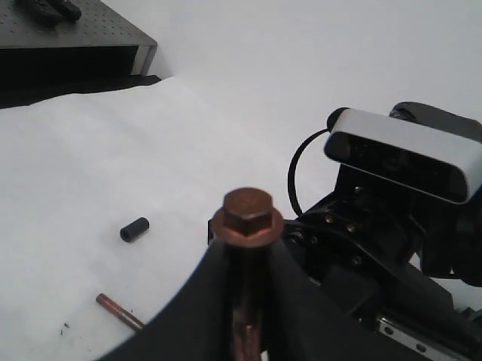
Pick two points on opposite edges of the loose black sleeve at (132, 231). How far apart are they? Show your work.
True span ~ 3.5 cm
Edge pixels: (122, 238), (147, 222)
Span in the image = sqrt((147 - 122)**2 + (238 - 222)**2) = 30 px
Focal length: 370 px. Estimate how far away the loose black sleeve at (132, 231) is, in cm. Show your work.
Depth = focal length * true span / span in the image = 370 * 3.5 / 30 = 43.2 cm
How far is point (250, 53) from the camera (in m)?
0.762
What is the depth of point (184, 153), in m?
0.644
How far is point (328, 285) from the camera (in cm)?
18.2
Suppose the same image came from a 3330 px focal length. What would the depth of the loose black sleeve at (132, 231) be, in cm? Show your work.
Depth = focal length * true span / span in the image = 3330 * 3.5 / 30 = 388.5 cm
